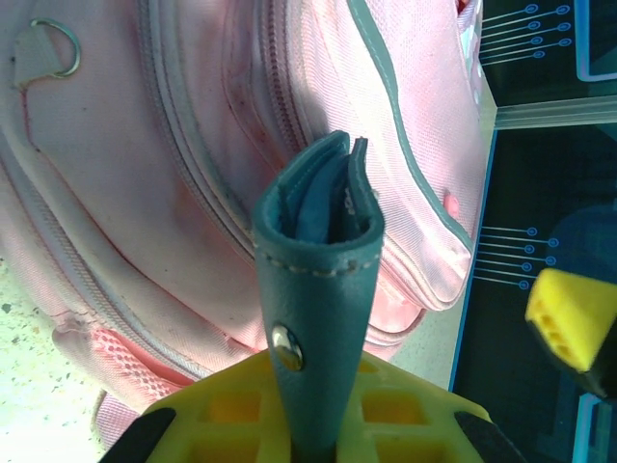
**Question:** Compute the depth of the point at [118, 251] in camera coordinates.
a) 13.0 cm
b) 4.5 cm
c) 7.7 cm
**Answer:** a) 13.0 cm

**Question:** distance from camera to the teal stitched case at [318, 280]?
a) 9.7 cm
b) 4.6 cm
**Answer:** b) 4.6 cm

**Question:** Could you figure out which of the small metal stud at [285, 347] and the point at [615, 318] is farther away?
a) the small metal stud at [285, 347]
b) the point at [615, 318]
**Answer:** b) the point at [615, 318]

